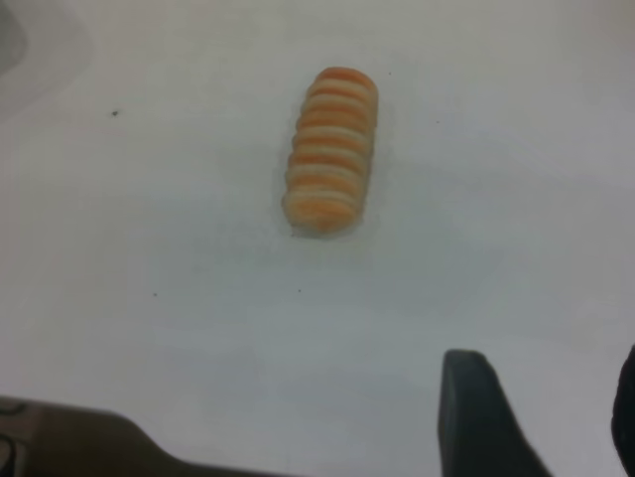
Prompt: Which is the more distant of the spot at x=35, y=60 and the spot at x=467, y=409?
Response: spot at x=35, y=60

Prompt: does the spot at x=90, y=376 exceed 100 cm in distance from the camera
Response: no

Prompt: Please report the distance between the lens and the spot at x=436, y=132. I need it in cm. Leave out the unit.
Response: 51

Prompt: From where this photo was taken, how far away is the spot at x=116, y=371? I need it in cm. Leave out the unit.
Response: 41

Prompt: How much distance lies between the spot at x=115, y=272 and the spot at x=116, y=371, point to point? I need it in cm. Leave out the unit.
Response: 7

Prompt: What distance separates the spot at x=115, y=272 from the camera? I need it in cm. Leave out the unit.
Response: 45

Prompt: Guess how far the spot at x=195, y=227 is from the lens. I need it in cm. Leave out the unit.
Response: 46

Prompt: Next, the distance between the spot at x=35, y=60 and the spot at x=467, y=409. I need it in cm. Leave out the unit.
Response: 54

